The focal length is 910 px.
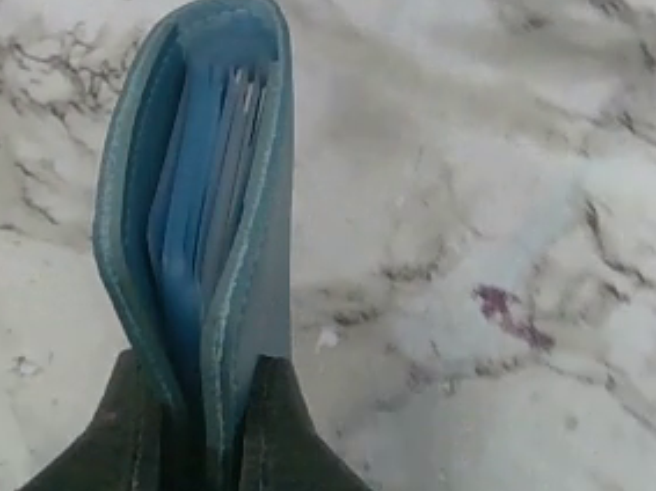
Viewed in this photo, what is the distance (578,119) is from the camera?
262 millimetres

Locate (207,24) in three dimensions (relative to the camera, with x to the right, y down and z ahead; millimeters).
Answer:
(-18, -33, 135)

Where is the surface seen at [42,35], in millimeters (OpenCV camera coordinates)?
(-101, -74, 315)

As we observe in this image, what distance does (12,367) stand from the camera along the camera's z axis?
0.901 feet

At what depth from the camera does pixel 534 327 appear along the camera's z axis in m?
0.245

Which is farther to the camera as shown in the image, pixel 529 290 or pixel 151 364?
pixel 529 290

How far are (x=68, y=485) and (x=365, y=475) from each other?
0.160 metres

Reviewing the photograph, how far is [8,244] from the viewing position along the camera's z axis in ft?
0.951

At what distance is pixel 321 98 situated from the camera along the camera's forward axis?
0.282 m

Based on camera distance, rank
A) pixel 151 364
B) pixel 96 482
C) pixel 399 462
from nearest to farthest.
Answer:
pixel 96 482 < pixel 151 364 < pixel 399 462

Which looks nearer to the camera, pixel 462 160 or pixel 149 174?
pixel 149 174

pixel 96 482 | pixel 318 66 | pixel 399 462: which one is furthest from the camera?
pixel 318 66

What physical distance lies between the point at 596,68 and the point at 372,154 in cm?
6.8

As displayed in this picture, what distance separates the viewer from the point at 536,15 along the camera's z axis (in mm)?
276

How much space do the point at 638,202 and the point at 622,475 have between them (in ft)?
0.238

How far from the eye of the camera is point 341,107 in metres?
0.279

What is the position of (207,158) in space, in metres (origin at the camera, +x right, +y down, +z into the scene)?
(-0.017, -0.012, 0.125)

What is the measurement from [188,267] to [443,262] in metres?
0.148

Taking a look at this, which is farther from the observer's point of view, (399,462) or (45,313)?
(45,313)

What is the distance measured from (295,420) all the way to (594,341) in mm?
147

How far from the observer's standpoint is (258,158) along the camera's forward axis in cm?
12.2

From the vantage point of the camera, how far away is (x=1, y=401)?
0.892 feet

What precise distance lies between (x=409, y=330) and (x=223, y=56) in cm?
13.5
